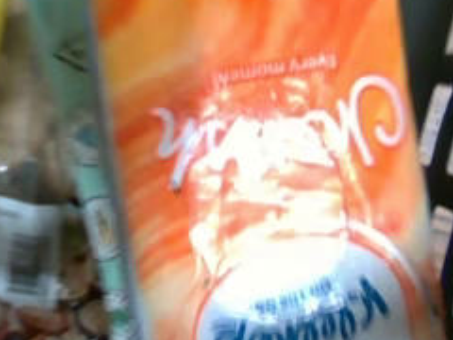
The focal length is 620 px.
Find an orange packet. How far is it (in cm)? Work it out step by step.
Pixel: (274, 221)
Edge pixels: (117, 187), (416, 145)
Span in the image = √((416 − 117)² + (187 − 145)²) = 302 px
True span ≈ 5.1 cm
Depth = focal length × true span / span in the image = 620 × 5.1 / 302 = 10.5 cm
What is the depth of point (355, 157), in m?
0.102
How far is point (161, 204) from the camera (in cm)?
10.3
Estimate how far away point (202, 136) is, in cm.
10.1
